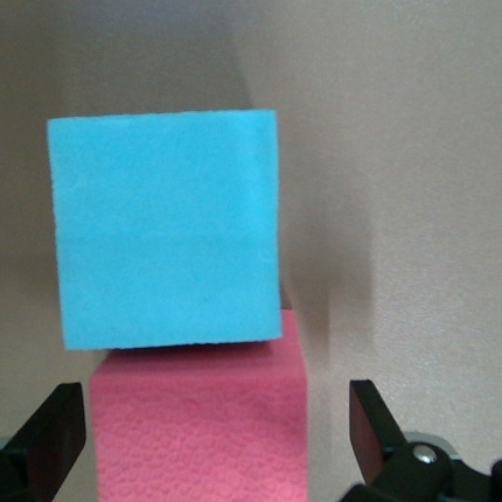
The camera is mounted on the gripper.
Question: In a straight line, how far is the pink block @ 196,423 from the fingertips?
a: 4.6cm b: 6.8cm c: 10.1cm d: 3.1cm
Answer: a

